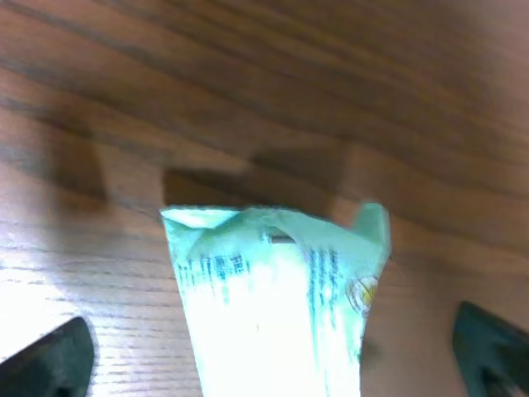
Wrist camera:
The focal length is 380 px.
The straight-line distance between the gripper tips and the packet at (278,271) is 1.3 in.
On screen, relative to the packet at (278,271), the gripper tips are lower.
